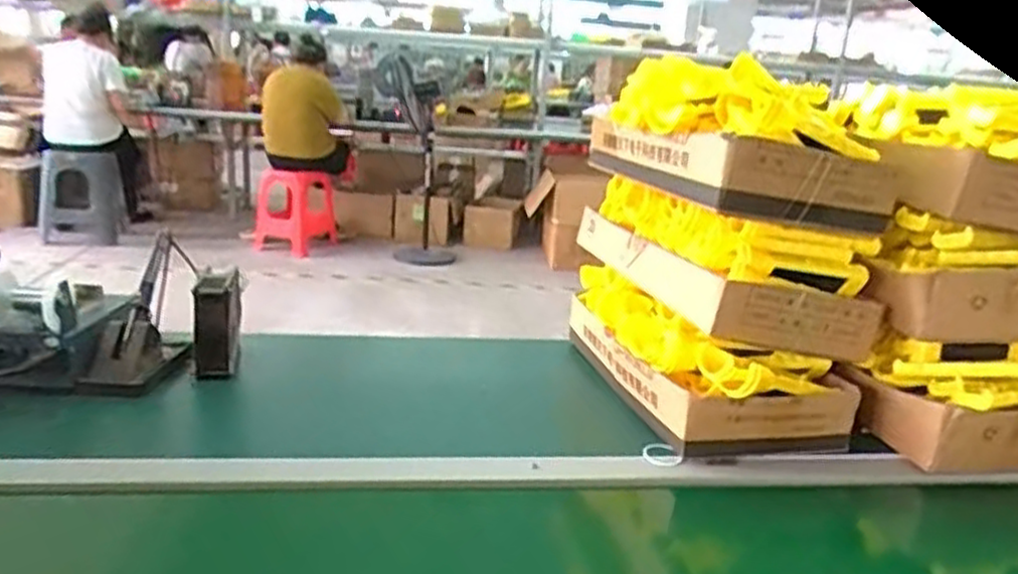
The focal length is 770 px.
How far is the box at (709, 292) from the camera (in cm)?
98.4
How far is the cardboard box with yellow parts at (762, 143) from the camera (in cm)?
93.1
